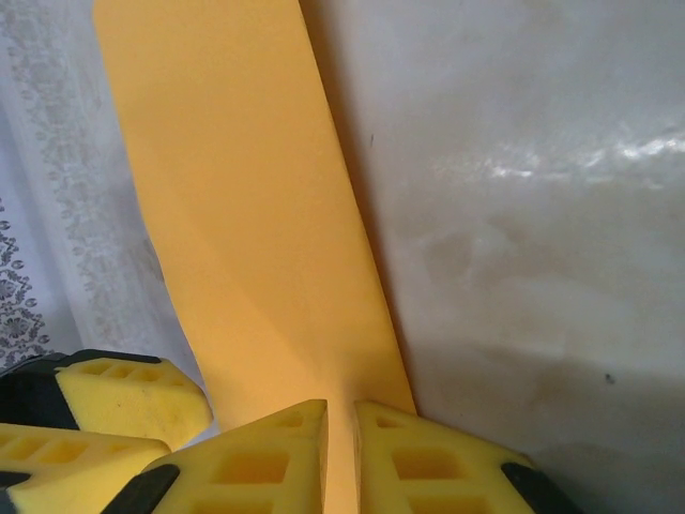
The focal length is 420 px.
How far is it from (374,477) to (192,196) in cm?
9.3

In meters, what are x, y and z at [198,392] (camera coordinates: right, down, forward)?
(-0.056, 0.051, 0.164)

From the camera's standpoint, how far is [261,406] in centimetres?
13.0

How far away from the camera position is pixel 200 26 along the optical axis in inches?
3.71

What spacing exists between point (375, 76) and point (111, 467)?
127 mm

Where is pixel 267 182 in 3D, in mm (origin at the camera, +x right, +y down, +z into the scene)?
(-17, -18, 94)

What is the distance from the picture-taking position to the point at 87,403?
0.546ft

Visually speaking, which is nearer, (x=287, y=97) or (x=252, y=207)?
(x=287, y=97)

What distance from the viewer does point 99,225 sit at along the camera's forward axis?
27.6 centimetres

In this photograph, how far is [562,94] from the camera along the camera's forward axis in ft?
0.156

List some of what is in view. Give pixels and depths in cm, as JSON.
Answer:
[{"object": "paper", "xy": [236, 214], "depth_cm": 10.8}]

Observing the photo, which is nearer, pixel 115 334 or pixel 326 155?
pixel 326 155

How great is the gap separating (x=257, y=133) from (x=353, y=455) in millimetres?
77

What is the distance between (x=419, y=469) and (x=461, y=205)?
45 mm

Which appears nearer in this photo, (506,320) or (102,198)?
(506,320)

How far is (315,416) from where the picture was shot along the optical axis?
80 millimetres

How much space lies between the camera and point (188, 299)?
0.147m

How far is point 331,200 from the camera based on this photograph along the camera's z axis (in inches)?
3.14
